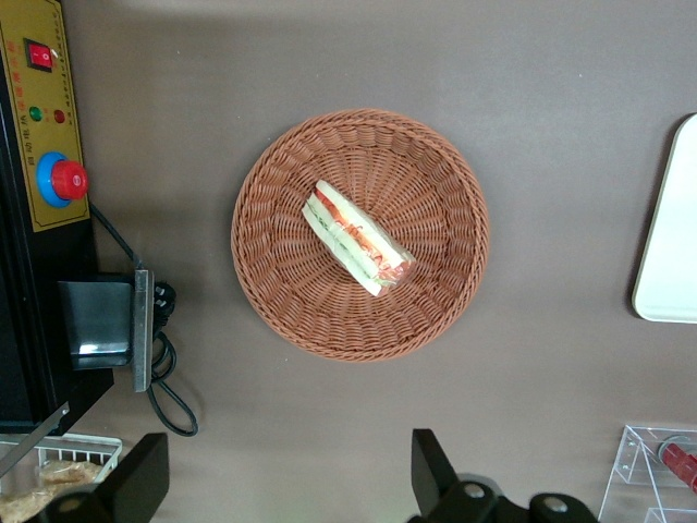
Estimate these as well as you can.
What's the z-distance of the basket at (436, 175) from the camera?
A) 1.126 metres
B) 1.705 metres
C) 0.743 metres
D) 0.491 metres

D

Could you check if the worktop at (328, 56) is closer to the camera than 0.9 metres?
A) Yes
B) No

A

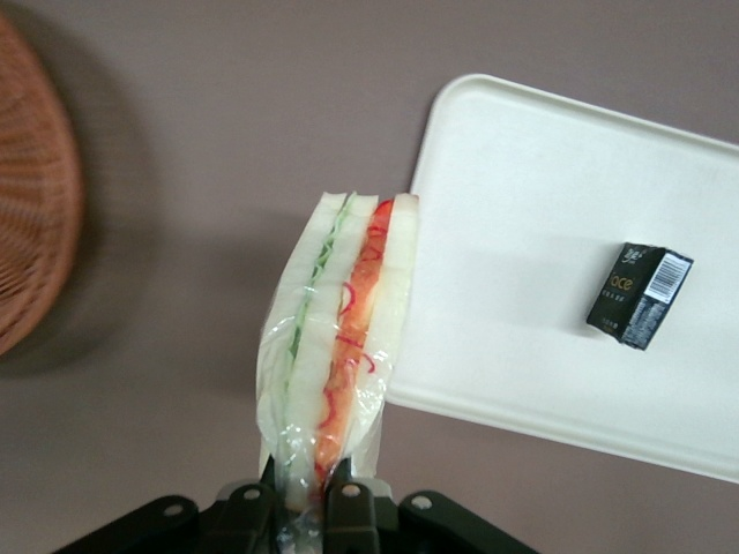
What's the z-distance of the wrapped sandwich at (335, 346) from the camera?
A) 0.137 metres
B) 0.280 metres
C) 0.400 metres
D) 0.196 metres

A

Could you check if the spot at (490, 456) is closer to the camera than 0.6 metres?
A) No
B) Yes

B

